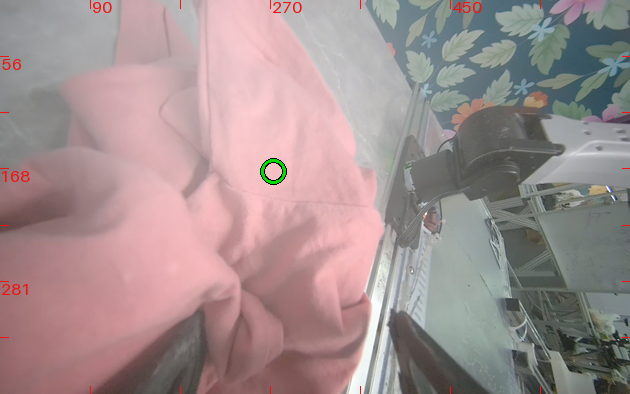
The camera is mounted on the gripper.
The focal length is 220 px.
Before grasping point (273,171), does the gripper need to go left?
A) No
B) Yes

B

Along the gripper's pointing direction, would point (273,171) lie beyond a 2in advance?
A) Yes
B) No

B

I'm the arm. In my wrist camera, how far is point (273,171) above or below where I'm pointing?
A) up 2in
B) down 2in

A

